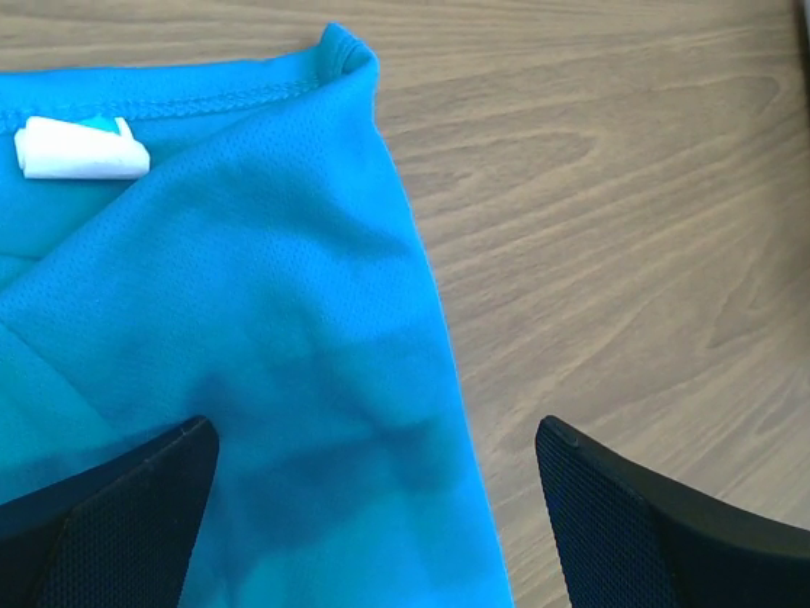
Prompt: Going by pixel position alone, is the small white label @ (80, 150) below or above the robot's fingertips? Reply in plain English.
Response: The small white label @ (80, 150) appears above the robot's fingertips in the photo.

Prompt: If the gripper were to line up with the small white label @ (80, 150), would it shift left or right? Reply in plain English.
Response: Relative to the end effector, the small white label @ (80, 150) falls on the left.

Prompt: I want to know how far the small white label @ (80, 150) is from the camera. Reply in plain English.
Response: The small white label @ (80, 150) lies at roughly 5.1 inches from the camera.

